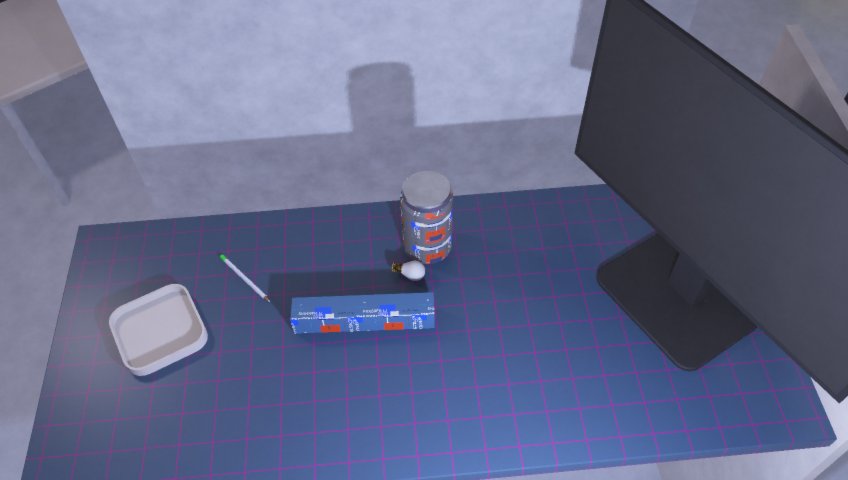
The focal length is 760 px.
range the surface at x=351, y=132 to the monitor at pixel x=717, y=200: 0.87 metres
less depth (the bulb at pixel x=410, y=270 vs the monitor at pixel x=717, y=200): the monitor
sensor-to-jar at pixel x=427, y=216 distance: 1.16 metres
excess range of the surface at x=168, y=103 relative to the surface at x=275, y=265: 0.28 metres
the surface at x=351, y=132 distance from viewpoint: 1.66 metres
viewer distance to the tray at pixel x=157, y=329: 1.19 metres
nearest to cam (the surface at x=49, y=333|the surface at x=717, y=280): the surface at x=717, y=280
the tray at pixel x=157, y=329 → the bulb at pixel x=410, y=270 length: 0.41 metres
